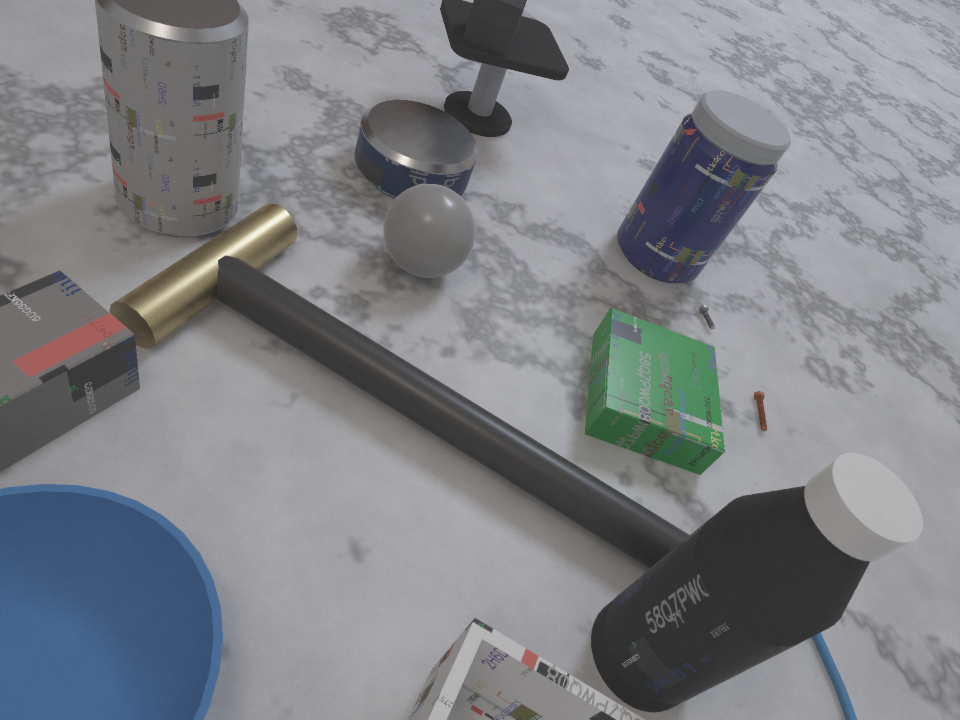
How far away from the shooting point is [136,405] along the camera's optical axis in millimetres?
307

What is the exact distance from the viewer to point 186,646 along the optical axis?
0.235 meters

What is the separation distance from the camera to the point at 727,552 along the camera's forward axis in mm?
224

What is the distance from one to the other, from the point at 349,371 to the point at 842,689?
0.286 m

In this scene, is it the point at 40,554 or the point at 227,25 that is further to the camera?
the point at 227,25

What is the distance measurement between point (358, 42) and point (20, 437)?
0.464m

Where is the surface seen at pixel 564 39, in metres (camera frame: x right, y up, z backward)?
(0.095, 0.362, -0.754)

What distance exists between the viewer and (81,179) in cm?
38.7

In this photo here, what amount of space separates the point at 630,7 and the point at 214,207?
29.25 inches

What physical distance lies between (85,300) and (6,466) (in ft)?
0.243

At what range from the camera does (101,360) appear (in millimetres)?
278

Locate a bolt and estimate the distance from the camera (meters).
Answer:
(761, 410), 0.437 meters

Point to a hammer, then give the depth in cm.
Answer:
[380, 376], 33.4 cm

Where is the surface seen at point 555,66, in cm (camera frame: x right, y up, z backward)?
(5.8, 22.6, -51.3)

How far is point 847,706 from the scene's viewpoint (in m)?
0.317

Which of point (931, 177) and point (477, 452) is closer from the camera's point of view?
point (477, 452)

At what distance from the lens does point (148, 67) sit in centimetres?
30.3

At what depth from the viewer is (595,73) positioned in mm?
720

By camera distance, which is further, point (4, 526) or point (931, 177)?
point (931, 177)
